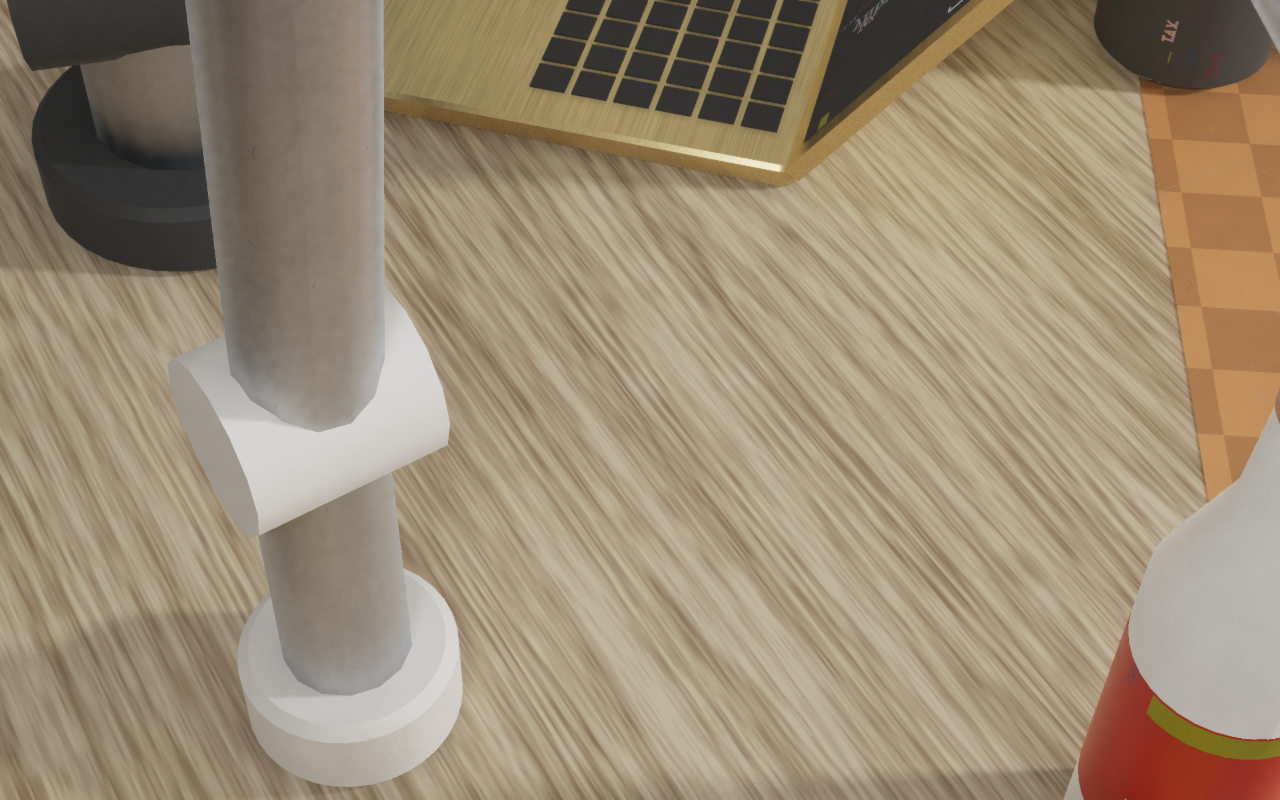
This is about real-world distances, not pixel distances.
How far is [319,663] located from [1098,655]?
10.62 inches

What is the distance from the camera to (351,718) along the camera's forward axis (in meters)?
0.62

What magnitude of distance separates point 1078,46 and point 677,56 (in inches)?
7.42

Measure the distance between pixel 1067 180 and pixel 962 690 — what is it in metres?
0.27

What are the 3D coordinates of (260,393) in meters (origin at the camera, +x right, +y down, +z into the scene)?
(-0.100, -0.002, 0.517)

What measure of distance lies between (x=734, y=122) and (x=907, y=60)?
98mm

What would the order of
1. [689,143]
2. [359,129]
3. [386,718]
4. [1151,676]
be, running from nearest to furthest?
[359,129]
[1151,676]
[386,718]
[689,143]

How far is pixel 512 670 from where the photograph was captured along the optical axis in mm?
677

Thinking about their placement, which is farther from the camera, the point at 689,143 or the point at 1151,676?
the point at 689,143

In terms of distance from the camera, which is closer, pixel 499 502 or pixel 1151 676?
pixel 1151 676

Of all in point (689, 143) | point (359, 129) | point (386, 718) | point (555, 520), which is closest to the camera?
point (359, 129)

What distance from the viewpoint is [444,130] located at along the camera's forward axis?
2.825 ft

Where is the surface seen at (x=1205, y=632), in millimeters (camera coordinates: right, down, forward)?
(148, 61, 515)

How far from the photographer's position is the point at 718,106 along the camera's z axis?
0.86 m

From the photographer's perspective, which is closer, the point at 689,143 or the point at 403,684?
the point at 403,684

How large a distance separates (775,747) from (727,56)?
0.35 meters

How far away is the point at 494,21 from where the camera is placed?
2.929ft

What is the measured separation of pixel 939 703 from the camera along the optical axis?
0.67 meters

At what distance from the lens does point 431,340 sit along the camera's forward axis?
2.554ft

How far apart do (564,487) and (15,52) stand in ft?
1.17

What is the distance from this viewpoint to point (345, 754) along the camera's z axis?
627 mm

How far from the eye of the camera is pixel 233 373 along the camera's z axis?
20.55 inches

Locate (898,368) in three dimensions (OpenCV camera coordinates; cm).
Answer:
(10.2, -1.2, 77.4)
